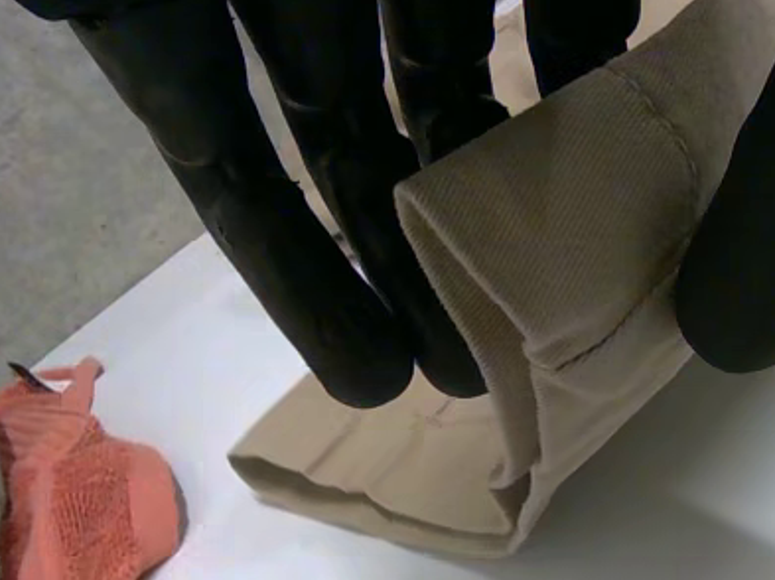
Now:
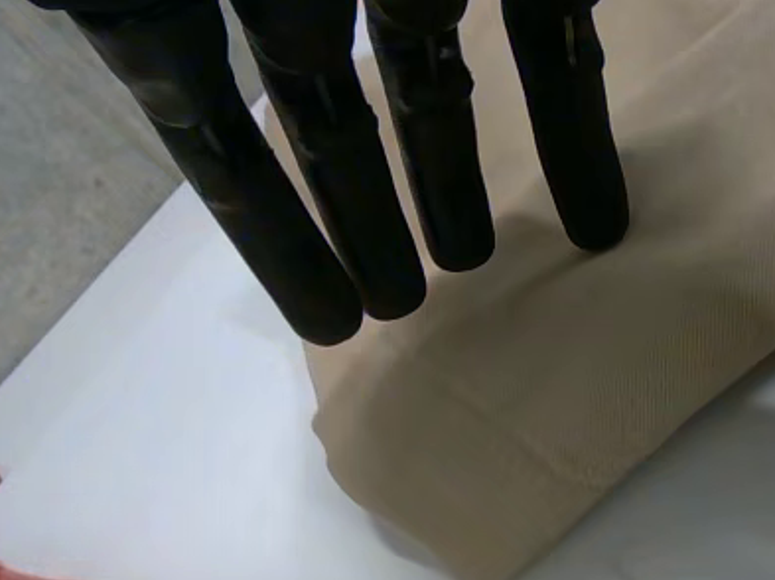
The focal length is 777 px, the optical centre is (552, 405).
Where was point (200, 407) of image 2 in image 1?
[249, 347]
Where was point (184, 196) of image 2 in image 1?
hidden
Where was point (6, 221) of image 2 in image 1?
[147, 177]
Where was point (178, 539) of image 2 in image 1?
[212, 429]
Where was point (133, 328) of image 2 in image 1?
[220, 280]
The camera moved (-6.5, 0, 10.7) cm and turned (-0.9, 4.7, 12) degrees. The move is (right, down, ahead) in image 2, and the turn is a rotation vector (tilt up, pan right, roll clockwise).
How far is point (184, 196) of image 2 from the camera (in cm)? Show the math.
Same point in image 1: hidden, so can't triangulate
Depth ≈ 53.1 cm
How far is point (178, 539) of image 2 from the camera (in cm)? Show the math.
Same point in image 1: (212, 429)
Lens distortion: small
With the camera's turn undone = (212, 429) rotated by (0.9, -4.7, -12) degrees = (146, 497)
Parallax in y = 497 − 539 = -42 px
Pixels from centre = 497 − 405 = 92 px
Depth = (focal length × move down − pixels from centre × move ahead) ÷ parallax = (777 × 0 − 92 × 10.7) ÷ (-42) = (0 − 984.4) ÷ (-42) = -984.4 ÷ (-42) = 23.4 cm
